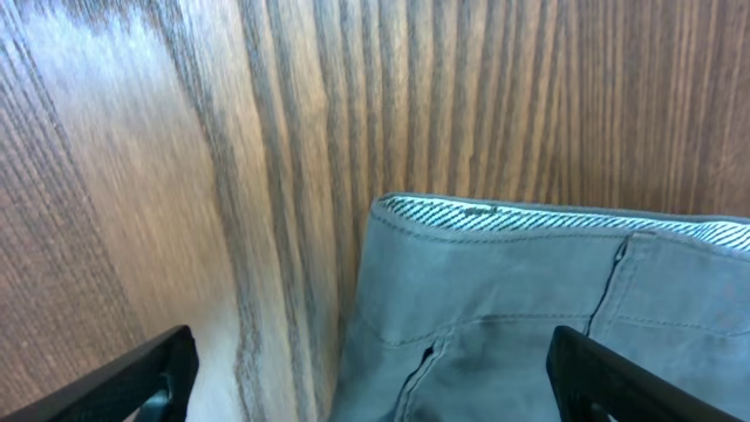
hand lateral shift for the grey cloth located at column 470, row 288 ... right: 0.033 meters
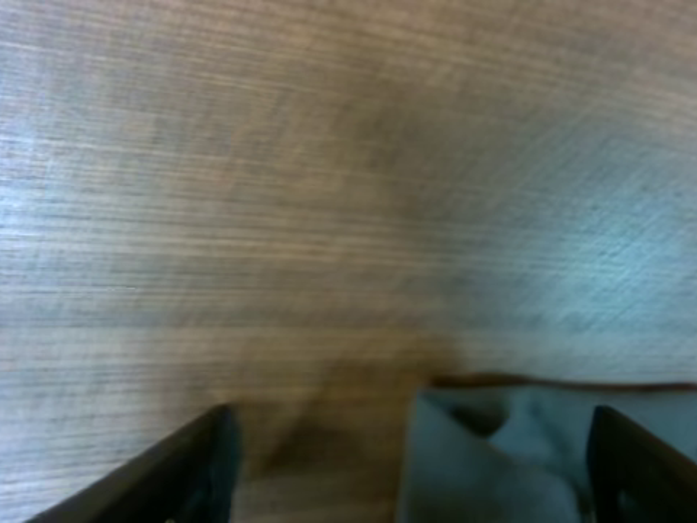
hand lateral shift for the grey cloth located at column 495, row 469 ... right: 0.020 meters
